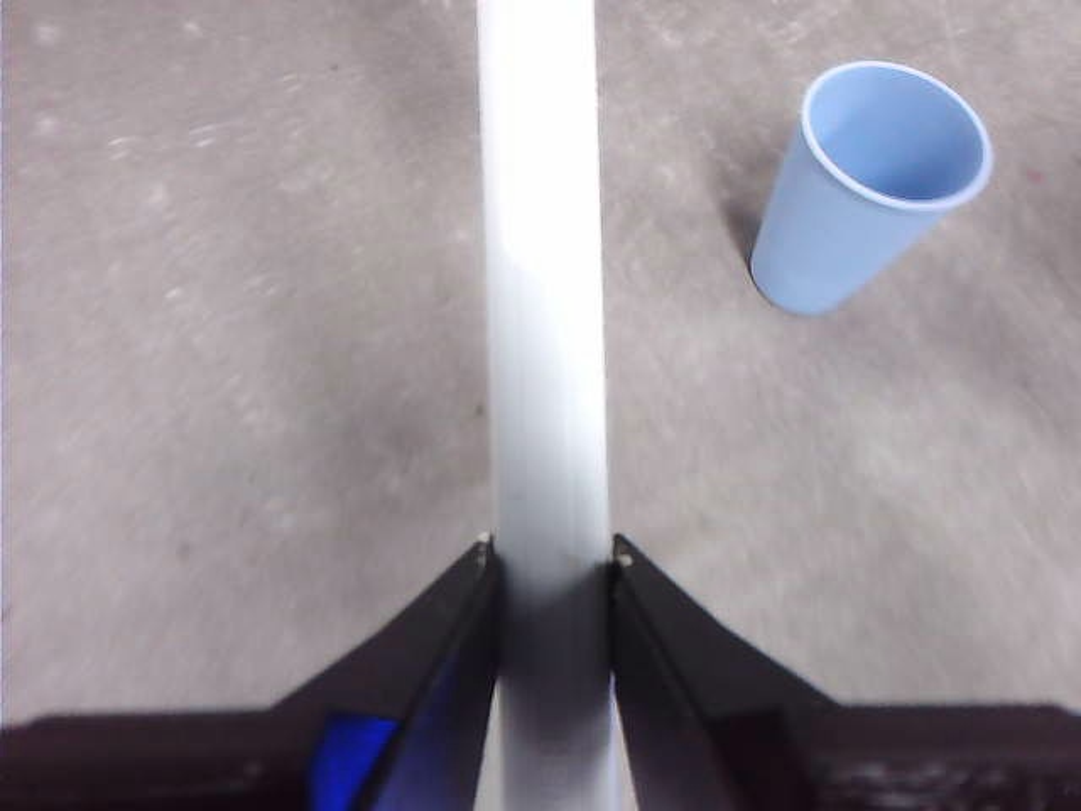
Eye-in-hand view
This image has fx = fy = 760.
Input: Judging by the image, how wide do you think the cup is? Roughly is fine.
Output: The cup: about 3 inches.
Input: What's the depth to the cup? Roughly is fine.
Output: Looks like 15 inches.
